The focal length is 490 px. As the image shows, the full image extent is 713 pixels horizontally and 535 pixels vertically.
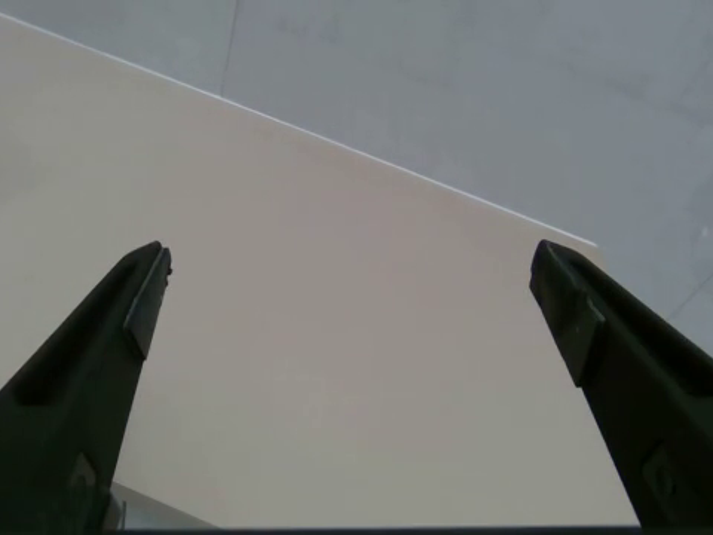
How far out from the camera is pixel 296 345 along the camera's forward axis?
35.2 centimetres

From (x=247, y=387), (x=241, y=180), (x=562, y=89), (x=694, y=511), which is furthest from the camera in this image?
(x=562, y=89)

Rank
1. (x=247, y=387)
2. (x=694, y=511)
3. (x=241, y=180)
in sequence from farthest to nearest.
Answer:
(x=241, y=180) → (x=247, y=387) → (x=694, y=511)

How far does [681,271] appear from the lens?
0.772m

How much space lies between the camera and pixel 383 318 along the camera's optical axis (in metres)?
0.394

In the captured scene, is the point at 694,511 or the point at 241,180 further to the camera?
the point at 241,180

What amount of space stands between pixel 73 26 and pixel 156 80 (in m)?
0.159

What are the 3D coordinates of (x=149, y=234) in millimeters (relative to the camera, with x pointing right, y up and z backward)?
(-168, 27, -381)

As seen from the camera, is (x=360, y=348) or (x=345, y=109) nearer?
(x=360, y=348)

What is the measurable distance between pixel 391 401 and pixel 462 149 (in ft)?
1.478

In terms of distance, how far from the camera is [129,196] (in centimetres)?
40.5

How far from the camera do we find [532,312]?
449 millimetres

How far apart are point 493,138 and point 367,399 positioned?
483 millimetres

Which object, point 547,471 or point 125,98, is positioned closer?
point 547,471

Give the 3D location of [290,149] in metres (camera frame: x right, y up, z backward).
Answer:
(-0.072, 0.127, -0.521)

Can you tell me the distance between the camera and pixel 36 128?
1.419ft

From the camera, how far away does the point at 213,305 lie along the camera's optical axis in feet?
1.160

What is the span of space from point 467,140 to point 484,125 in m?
0.032

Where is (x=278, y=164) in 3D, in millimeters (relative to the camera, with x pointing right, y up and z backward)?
(-81, 107, -498)

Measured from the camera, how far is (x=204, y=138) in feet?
1.613

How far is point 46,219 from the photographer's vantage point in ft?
1.188

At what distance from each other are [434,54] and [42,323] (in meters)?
0.559
